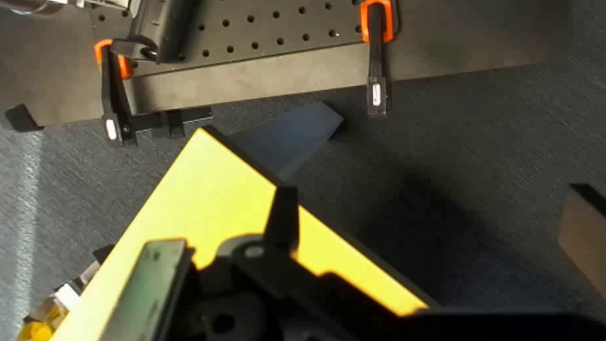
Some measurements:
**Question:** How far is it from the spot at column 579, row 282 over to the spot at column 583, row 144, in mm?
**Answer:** 317 mm

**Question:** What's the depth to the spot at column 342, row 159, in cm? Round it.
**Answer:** 112 cm

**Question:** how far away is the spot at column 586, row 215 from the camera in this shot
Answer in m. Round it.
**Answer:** 0.13 m

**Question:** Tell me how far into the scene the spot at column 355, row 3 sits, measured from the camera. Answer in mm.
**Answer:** 427 mm

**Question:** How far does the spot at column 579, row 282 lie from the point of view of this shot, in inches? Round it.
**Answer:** 41 in

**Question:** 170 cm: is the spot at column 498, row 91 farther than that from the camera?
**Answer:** no

